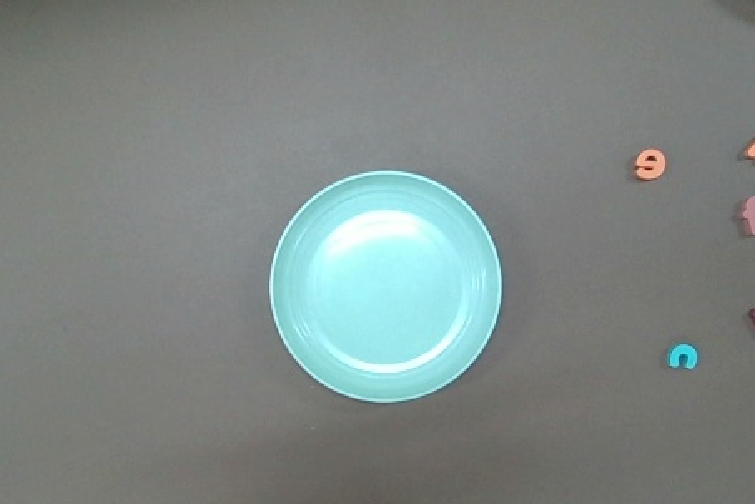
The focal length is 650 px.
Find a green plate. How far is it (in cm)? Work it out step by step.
Location: (384, 283)
Edge pixels: (270, 286), (501, 286)
Size in pixels = 501 - 270 = 231 px
Actual size ≈ 19.7 cm
Distance from the camera = focal length * actual size / size in pixels = 650 * 19.7 / 231 = 55.4 cm
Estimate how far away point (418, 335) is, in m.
0.570
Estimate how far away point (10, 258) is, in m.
0.575
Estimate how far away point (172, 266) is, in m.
0.574
